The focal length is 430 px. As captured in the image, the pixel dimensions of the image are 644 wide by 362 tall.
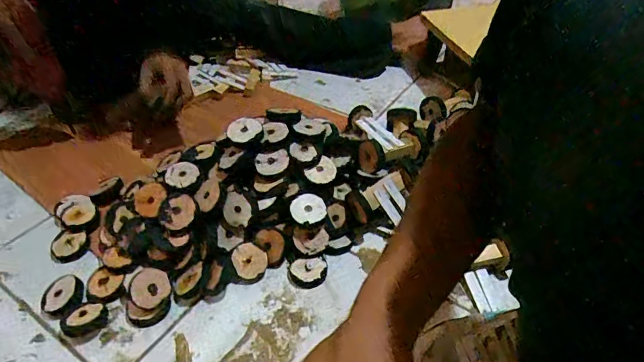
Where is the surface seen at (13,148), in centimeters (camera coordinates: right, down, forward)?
(-55.7, -6.0, 77.3)

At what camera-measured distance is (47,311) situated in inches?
20.81

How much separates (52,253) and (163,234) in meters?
0.18

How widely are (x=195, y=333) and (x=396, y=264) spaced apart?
31.5 cm

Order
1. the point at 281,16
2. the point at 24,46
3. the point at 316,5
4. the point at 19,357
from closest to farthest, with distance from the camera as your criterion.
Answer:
the point at 19,357
the point at 24,46
the point at 281,16
the point at 316,5

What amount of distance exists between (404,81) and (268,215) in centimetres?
53.8

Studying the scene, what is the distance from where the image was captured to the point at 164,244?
0.56m

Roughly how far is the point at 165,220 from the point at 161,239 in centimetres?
3.0

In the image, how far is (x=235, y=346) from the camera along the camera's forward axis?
510 millimetres

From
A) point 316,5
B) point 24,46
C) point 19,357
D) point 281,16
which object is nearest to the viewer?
point 19,357

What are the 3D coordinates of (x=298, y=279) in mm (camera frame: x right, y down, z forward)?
(-31, 129, 562)

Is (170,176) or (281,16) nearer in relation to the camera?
(170,176)

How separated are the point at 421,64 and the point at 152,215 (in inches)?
27.35

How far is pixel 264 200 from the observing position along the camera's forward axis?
1.896 ft

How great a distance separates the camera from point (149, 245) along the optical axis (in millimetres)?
559

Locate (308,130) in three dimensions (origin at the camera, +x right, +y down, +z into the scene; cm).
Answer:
(-2.0, -7.3, 62.3)

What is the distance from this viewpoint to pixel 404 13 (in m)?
1.03

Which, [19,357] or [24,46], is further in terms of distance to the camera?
[24,46]

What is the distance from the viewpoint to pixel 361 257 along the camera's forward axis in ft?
1.99

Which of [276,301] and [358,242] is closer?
[276,301]

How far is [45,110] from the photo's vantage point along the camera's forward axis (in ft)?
2.78

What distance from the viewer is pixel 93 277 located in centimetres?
56.4

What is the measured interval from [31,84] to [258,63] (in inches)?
17.94
